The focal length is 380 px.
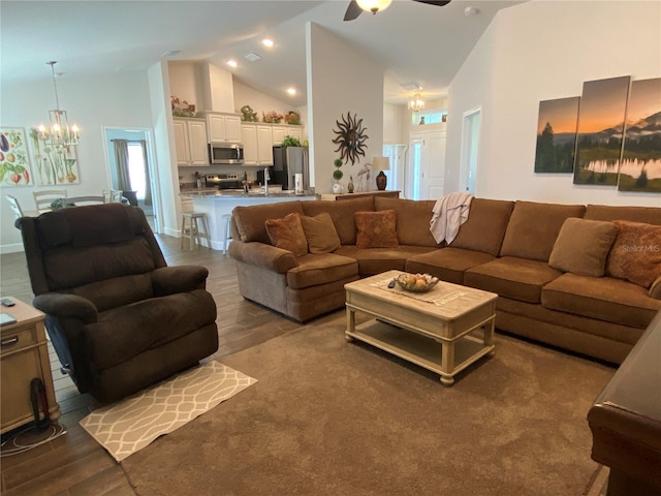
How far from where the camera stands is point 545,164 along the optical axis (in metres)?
4.52

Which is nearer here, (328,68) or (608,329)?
(608,329)

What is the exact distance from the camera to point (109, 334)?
81.5 inches

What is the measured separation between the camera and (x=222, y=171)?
8555mm

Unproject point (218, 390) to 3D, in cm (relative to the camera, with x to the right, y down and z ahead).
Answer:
(-68, 87, 235)

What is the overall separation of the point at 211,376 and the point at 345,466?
1.13 m

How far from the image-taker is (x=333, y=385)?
7.82 feet

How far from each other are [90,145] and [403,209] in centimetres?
591

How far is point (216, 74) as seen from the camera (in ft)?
25.7

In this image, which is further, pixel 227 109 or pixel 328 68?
pixel 227 109

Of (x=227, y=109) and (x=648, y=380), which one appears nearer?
(x=648, y=380)

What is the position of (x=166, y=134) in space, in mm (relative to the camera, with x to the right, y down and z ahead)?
(-3053, -2109, 7180)

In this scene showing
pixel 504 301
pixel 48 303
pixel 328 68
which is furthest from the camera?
pixel 328 68

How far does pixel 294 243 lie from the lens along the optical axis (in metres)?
3.63

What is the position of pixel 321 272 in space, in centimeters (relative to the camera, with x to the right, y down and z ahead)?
(-8, 21, 334)

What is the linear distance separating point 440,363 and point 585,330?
1052mm

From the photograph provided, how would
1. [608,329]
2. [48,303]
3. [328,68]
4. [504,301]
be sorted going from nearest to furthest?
[48,303], [608,329], [504,301], [328,68]

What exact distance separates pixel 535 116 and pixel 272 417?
175 inches

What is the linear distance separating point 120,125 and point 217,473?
726 centimetres

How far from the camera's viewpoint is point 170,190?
24.5ft

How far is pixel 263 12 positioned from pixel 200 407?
15.9ft

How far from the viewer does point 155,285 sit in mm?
2773

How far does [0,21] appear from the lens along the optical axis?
3172mm
